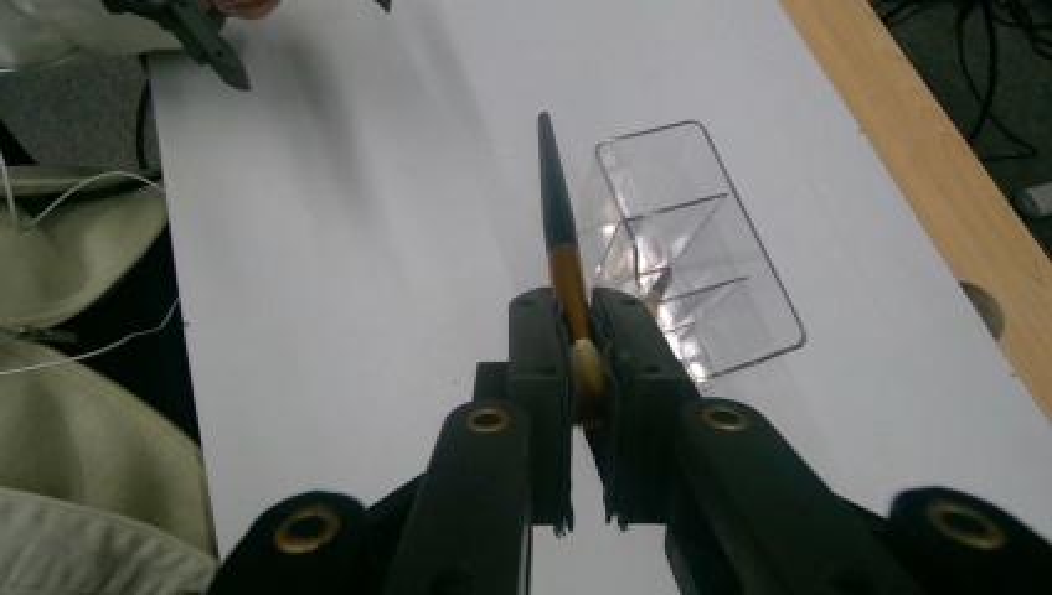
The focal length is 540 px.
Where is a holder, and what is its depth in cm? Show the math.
Location: (713, 264)
Edges: (615, 141), (731, 371)
Size in the image = sqrt((731 - 615)**2 + (371 - 141)**2) = 258 px
True size ~ 14.8 cm
Distance from the camera = focal length * true size / size in the image = 540 * 14.8 / 258 = 31.0 cm
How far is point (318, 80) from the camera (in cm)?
39.8
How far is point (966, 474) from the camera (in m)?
0.331
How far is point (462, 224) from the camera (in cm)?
36.7
